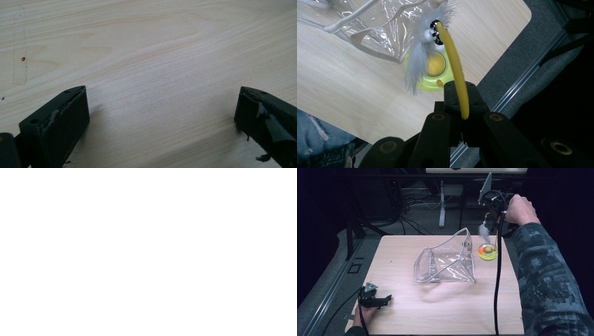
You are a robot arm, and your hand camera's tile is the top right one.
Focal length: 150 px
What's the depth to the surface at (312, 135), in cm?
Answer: 42.0 centimetres
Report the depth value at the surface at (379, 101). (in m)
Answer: 0.417 metres
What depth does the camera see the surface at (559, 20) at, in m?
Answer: 1.182 metres
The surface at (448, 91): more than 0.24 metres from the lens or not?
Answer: no
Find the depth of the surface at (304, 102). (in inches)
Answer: 14.8 inches
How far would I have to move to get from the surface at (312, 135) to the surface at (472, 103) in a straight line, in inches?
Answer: 20.8 inches
